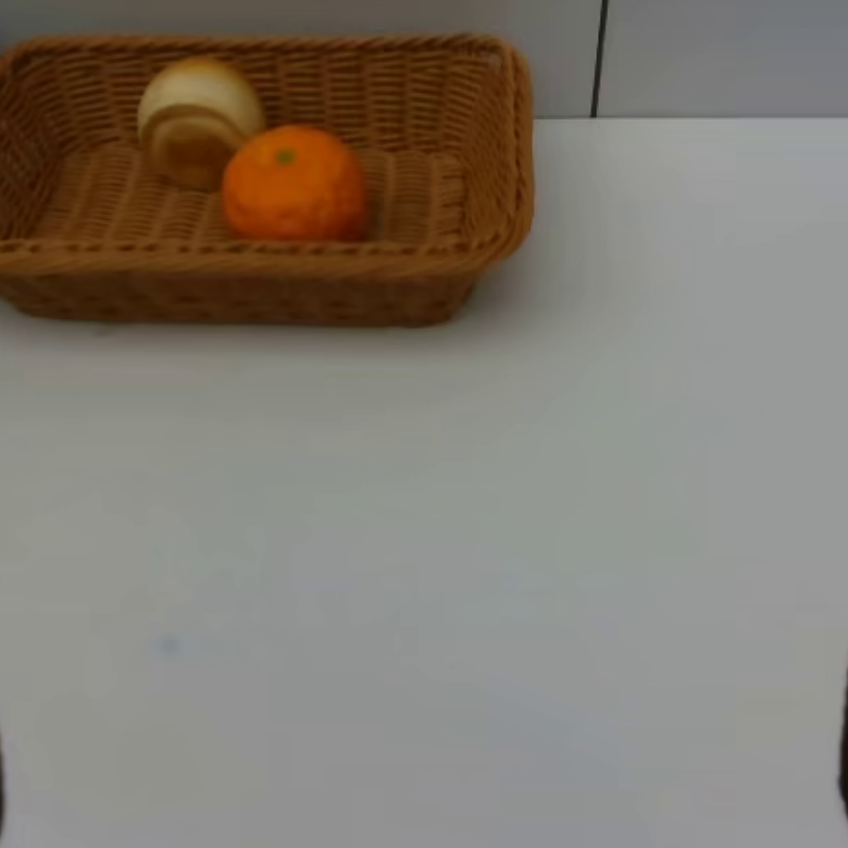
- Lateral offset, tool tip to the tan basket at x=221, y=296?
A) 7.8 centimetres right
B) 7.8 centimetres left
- B)
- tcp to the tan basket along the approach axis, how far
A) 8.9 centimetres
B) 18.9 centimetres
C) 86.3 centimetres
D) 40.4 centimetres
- D)
